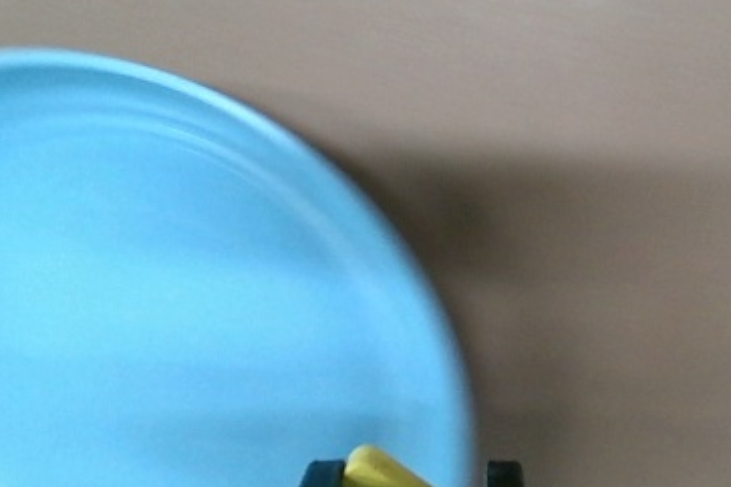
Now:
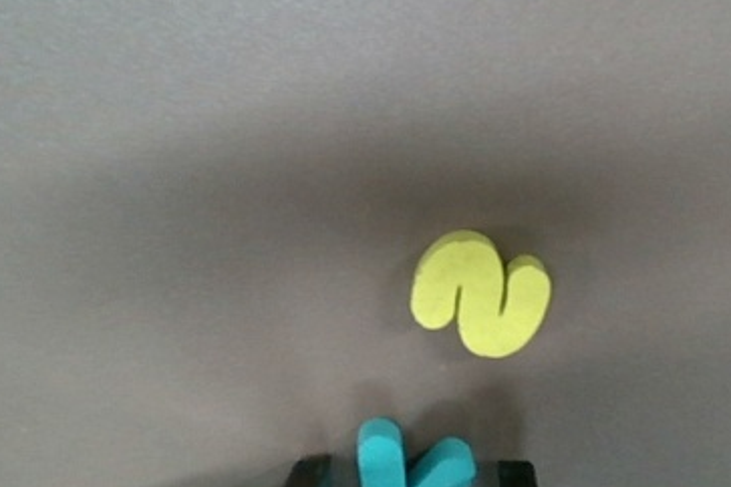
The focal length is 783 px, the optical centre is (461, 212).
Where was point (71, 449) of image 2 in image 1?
out of view
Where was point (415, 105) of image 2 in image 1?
out of view
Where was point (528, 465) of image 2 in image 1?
on the gripper
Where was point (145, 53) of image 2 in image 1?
out of view
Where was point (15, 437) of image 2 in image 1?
out of view
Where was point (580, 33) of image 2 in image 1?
out of view
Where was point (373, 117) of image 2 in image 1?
out of view
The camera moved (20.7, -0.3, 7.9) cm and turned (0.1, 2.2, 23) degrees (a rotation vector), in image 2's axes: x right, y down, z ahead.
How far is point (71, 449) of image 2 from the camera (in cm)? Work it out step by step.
Same point in image 1: out of view, so can't triangulate
Estimated depth ≈ 15.1 cm
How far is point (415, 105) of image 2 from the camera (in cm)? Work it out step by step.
Same point in image 1: out of view, so can't triangulate
Estimated depth ≈ 14.4 cm
